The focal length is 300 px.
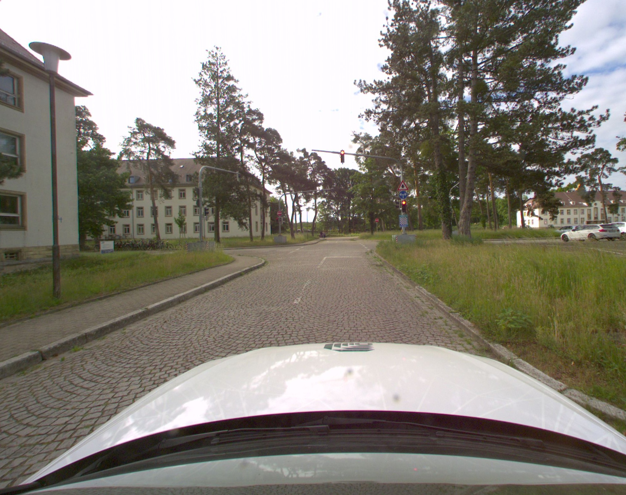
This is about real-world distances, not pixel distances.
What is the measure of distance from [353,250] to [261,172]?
21.7m

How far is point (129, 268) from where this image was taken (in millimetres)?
12652

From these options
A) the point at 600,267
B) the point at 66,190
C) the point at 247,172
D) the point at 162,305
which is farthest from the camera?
the point at 247,172

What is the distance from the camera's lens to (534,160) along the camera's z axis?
64.6ft

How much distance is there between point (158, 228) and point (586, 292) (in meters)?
70.3

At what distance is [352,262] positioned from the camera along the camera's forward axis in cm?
1454

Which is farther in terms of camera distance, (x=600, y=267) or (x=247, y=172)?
(x=247, y=172)

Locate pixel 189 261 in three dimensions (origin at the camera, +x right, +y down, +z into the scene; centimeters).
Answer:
(-500, 53, 1302)

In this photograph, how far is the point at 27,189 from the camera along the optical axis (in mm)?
19718

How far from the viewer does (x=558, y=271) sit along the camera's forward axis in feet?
17.9

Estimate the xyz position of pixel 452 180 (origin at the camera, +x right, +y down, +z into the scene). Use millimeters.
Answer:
(22778, -10780, 45671)

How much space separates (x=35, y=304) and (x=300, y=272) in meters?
6.92

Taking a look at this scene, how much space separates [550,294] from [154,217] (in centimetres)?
5692

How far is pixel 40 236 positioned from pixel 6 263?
2421 millimetres

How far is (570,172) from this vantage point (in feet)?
59.1

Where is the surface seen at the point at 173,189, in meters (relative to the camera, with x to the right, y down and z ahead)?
(-28.19, -11.84, 64.17)

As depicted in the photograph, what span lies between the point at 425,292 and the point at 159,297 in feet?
20.9

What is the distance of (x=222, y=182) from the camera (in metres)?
34.1

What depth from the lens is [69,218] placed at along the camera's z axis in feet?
74.1

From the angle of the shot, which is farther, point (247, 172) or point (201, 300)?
point (247, 172)

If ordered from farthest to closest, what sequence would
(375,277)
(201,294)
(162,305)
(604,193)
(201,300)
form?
(604,193) > (375,277) > (201,294) > (201,300) > (162,305)

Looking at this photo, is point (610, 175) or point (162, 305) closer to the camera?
point (162, 305)

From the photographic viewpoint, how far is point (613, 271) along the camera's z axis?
16.3 ft
